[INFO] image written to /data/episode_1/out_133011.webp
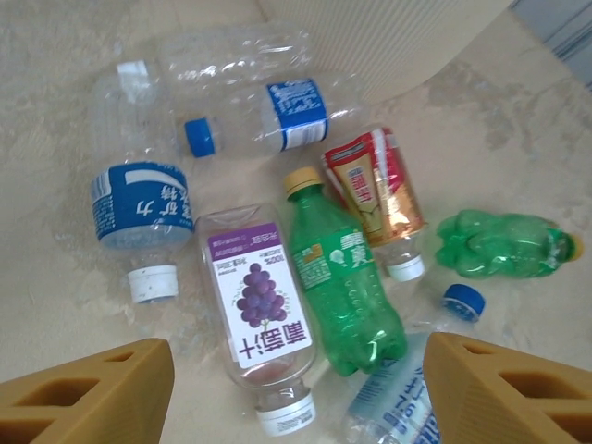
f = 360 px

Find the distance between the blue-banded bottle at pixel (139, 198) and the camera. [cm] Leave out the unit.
23.1
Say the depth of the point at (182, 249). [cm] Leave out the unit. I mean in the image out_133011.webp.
28.9
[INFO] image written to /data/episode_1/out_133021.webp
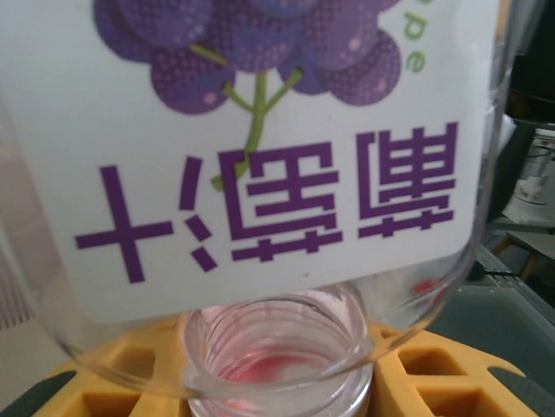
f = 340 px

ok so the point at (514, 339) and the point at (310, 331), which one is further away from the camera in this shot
point at (514, 339)
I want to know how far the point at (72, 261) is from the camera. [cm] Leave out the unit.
5.1
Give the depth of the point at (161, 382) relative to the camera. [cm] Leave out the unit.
5.8
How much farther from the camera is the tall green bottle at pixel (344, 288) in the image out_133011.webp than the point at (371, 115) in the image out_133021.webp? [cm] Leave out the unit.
20.3
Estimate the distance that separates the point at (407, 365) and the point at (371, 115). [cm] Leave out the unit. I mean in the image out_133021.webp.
5.1
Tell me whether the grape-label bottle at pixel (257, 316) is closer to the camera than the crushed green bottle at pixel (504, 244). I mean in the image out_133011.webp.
Yes
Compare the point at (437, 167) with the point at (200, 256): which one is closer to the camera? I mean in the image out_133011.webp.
point at (200, 256)
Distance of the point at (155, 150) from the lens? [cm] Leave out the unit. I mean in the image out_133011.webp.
25.6
